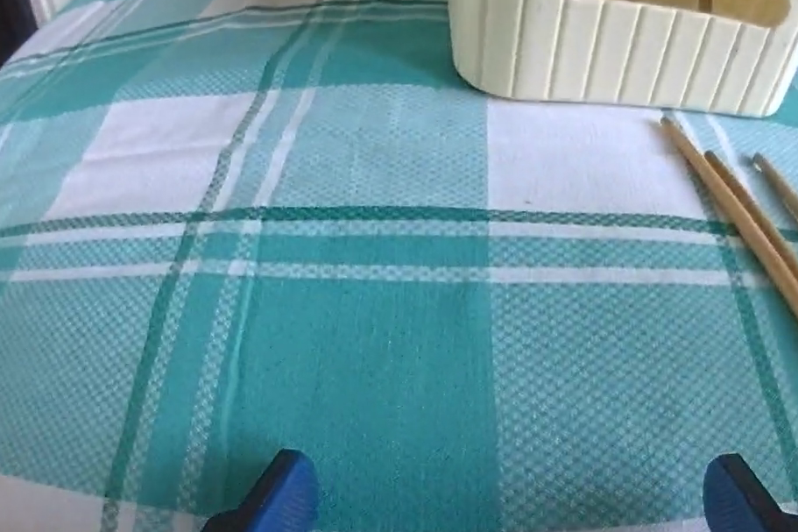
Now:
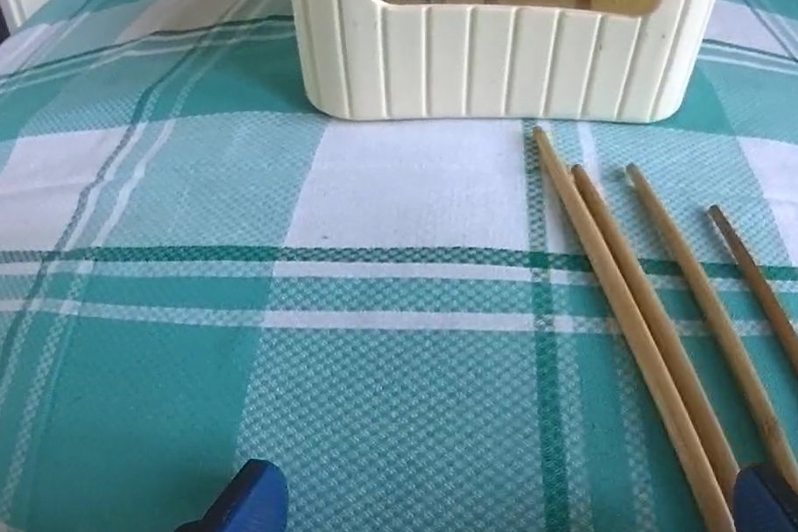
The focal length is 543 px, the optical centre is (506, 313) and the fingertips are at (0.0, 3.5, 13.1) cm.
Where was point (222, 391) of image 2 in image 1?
[466, 344]
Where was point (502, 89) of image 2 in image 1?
[652, 81]
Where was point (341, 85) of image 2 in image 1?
[509, 65]
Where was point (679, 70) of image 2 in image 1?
[787, 74]
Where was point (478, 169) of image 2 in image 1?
[641, 149]
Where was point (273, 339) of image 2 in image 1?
[506, 293]
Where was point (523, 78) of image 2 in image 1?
[671, 72]
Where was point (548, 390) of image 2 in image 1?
[752, 332]
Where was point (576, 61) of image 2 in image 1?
[715, 61]
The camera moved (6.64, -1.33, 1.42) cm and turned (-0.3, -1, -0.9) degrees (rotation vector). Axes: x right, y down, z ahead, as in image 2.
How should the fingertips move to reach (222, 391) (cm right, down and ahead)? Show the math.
Same point in image 1: (466, 344)
Lens distortion: too large to triangulate
Estimated depth ≈ 12.7 cm
Right of the camera ≈ -7.4 cm
Down from the camera ≈ 2.0 cm
Offset = (right, down, depth) - fingertips = (-7.4, 2.0, 12.7) - (0.0, 3.5, 13.1) = (-7.4, -1.5, -0.4) cm
Would the fingertips close on that exact spot? no
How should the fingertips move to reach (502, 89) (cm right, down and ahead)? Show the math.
Same point in image 1: (652, 81)
Lens distortion: too large to triangulate
Estimated depth ≈ 18.8 cm
Right of the camera ≈ -0.2 cm
Down from the camera ≈ -8.2 cm
Offset = (right, down, depth) - fingertips = (-0.2, -8.2, 18.8) - (0.0, 3.5, 13.1) = (-0.2, -11.7, 5.7) cm
Would the fingertips close on that exact spot? no
